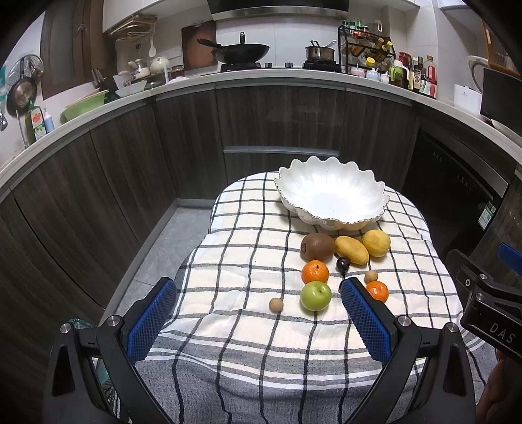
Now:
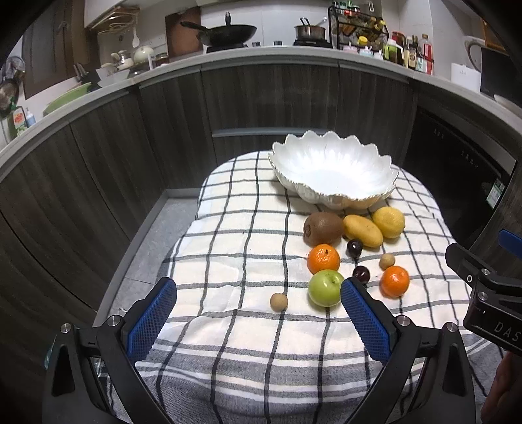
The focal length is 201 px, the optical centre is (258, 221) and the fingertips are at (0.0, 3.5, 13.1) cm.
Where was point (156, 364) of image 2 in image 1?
[173, 350]
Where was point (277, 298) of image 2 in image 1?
[275, 302]
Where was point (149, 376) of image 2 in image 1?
[167, 359]
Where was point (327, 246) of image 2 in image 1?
[319, 262]
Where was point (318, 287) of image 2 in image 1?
[308, 294]
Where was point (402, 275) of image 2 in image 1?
[381, 289]
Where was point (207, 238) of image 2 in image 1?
[218, 250]
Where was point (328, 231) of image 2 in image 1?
[321, 249]
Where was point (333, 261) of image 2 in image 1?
[322, 274]
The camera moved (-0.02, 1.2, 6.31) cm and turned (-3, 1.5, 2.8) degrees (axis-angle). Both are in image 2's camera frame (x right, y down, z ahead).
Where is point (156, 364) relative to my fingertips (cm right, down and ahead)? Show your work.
Match in image 1: (173, 350)
Lens distortion: too large to triangulate
Depth ≈ 17.8 cm
Right of the camera ≈ -12.7 cm
Down from the camera ≈ 17.8 cm
From the fingertips = (right, down, depth) − fingertips = (-12.7, 17.8, 17.8) − (0.0, 3.5, 13.1) = (-12.7, 14.3, 4.7) cm
Would closing now pinch that exact spot? no
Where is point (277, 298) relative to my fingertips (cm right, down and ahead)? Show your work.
Match in image 1: (275, 302)
Lens distortion: small
Corrected for the turn = (275, 302) rotated by (3, -1.5, -2.8) degrees = (273, 289)
Parallax in y = 289 − 298 = -9 px, too small to triangulate
Depth ≈ 23.6 cm
Right of the camera ≈ 2.4 cm
Down from the camera ≈ 9.6 cm
From the fingertips = (right, down, depth) − fingertips = (2.4, 9.6, 23.6) − (0.0, 3.5, 13.1) = (2.4, 6.1, 10.5) cm
Would closing now pinch that exact spot? no
